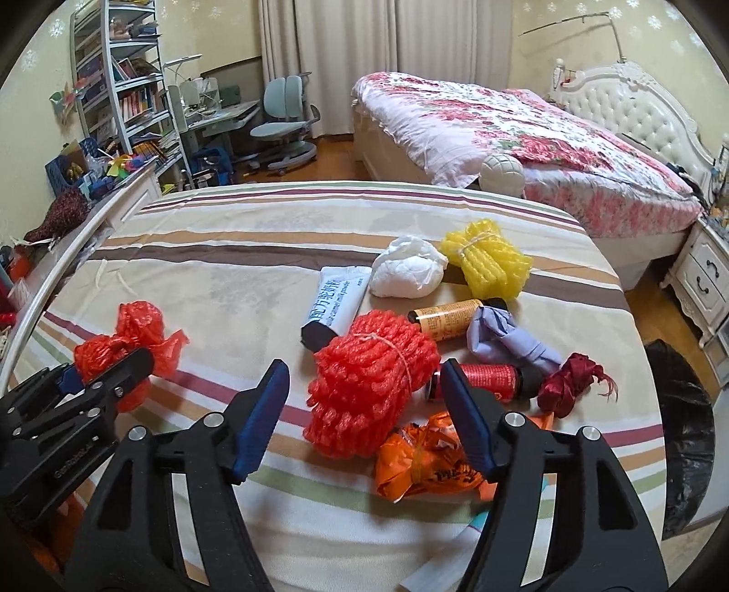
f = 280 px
depth order pixel (567, 123) vs pixel (499, 366) - farther: pixel (567, 123)
depth order pixel (291, 317) vs pixel (194, 84) - farther: pixel (194, 84)
depth order pixel (258, 494) vs pixel (212, 440) - farther: pixel (258, 494)
range pixel (258, 494) to pixel (289, 526): 25 mm
pixel (289, 526) observed depth: 106 mm
point-to-point distance pixel (194, 84)–pixel (499, 366): 2420 mm
d(pixel (212, 440), pixel (291, 317)): 147 mm
